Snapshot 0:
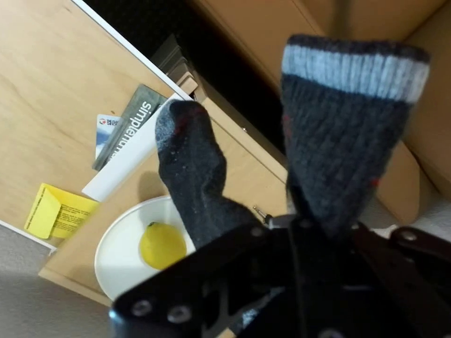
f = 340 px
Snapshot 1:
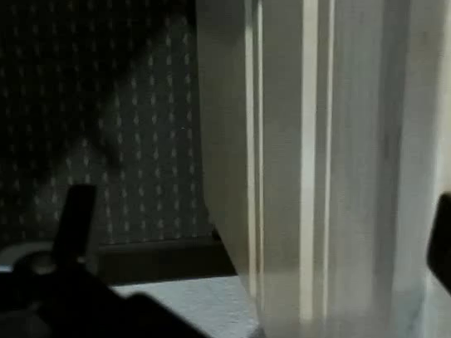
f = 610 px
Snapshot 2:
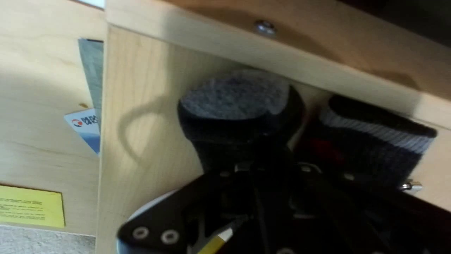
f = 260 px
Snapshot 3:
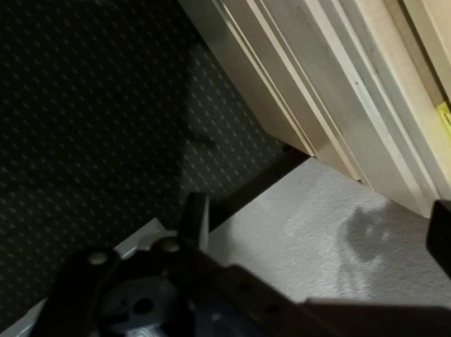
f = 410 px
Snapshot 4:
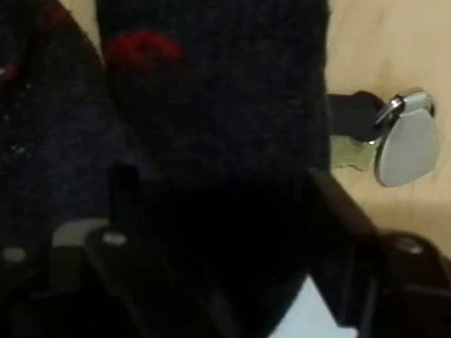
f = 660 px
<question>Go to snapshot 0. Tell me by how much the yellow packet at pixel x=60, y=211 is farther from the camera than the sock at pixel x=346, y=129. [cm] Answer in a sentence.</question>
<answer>The camera's distance to the yellow packet at pixel x=60, y=211 is greater than its distance to the sock at pixel x=346, y=129 by 46.0 centimetres.</answer>
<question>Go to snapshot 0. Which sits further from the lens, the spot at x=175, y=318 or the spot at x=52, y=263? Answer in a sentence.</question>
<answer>Comparing the spot at x=52, y=263 with the spot at x=175, y=318, the object at greater depth is the spot at x=52, y=263.</answer>
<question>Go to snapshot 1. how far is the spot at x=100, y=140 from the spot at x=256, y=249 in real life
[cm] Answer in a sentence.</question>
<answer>The real-world distance between the spot at x=256, y=249 and the spot at x=100, y=140 is approximately 39.1 centimetres.</answer>
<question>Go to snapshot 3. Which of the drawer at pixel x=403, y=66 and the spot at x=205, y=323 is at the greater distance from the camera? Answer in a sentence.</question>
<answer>Between the drawer at pixel x=403, y=66 and the spot at x=205, y=323, the object deeper in the scene is the drawer at pixel x=403, y=66.</answer>
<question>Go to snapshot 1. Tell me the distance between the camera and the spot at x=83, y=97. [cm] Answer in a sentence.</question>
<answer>In camera coordinates, the spot at x=83, y=97 has a depth of 83.7 centimetres.</answer>
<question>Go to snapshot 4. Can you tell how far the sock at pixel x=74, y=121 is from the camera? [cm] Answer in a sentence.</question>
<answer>The sock at pixel x=74, y=121 has a depth from the camera of 19.4 centimetres.</answer>
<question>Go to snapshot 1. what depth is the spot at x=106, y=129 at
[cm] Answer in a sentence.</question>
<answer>The camera depth at the spot at x=106, y=129 is 85.9 centimetres.</answer>
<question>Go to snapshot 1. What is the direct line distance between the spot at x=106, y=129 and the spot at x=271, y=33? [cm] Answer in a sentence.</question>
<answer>The direct distance between the spot at x=106, y=129 and the spot at x=271, y=33 works out to 46.8 centimetres.</answer>
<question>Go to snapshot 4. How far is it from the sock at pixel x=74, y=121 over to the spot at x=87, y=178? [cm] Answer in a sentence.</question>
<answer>In the real scene, the sock at pixel x=74, y=121 and the spot at x=87, y=178 are separated by 1.7 centimetres, point to point.</answer>
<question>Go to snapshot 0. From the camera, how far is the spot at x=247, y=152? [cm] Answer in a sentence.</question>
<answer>The camera sees the spot at x=247, y=152 at a depth of 53.7 centimetres.</answer>
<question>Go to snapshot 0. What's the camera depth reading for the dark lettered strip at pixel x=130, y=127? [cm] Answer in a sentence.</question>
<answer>The camera is separated from the dark lettered strip at pixel x=130, y=127 by 52.3 centimetres.</answer>
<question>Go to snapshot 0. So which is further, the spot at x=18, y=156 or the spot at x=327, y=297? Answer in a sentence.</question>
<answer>Between the spot at x=18, y=156 and the spot at x=327, y=297, the greater distance from the camera belongs to the spot at x=18, y=156.</answer>
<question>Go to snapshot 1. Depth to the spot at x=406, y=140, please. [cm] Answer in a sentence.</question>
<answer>In camera coordinates, the spot at x=406, y=140 has a depth of 25.9 centimetres.</answer>
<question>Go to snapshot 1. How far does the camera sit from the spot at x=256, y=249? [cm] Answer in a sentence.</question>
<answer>The distance between the lens and the spot at x=256, y=249 is 55.0 centimetres.</answer>
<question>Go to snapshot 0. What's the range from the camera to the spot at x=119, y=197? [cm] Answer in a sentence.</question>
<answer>The spot at x=119, y=197 sits 53.5 centimetres from the camera.</answer>
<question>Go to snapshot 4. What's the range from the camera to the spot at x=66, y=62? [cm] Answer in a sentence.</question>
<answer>From where the picture was taken, the spot at x=66, y=62 is about 19.5 centimetres away.</answer>
